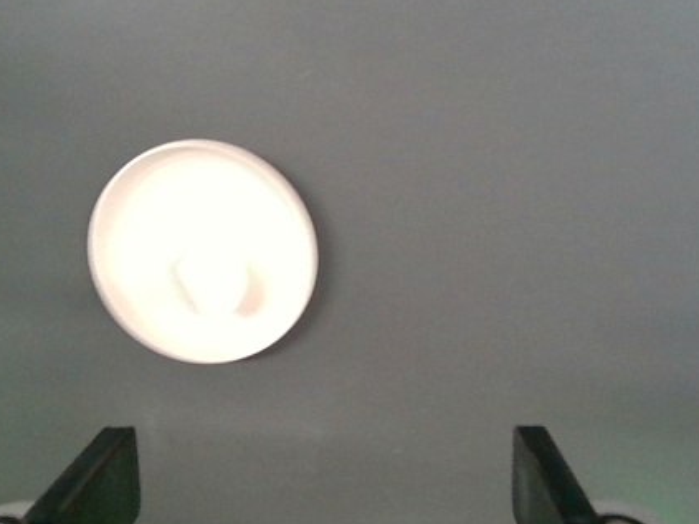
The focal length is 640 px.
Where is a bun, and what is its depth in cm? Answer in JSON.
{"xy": [213, 285], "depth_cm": 56.7}
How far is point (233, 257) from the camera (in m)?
0.568
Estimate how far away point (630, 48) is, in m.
0.509
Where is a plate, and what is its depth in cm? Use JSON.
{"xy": [146, 215], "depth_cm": 56.7}
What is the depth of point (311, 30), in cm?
52.5
